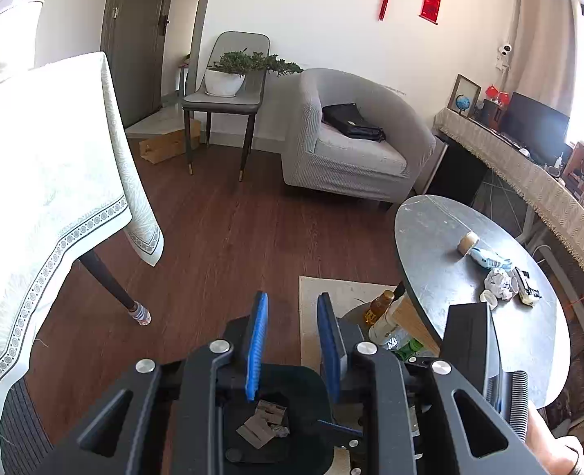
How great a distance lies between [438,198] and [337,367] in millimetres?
536

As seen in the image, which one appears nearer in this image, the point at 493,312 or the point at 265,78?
the point at 493,312

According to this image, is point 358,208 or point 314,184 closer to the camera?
point 314,184

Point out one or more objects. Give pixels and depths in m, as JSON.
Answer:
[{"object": "dark green bin", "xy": [294, 427], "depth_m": 0.503}]

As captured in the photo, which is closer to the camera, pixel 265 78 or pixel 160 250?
pixel 160 250

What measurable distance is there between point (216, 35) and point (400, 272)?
169.0 cm

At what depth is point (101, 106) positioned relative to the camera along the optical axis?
0.793ft

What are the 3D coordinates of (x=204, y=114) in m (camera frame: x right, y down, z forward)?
(-0.606, -0.845, 1.515)

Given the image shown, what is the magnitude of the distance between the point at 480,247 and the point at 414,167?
879 millimetres

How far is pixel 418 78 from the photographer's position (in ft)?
4.293

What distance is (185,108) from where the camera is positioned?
107.8 cm

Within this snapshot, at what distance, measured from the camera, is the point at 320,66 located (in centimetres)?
131.8

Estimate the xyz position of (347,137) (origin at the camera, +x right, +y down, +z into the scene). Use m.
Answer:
(0.274, -0.498, 1.164)

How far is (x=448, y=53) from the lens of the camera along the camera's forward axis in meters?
1.140

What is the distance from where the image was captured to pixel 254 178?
1.404m

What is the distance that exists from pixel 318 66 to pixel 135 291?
1561 mm

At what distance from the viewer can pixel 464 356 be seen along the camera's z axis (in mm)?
93

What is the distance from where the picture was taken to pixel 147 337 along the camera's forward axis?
0.627 meters
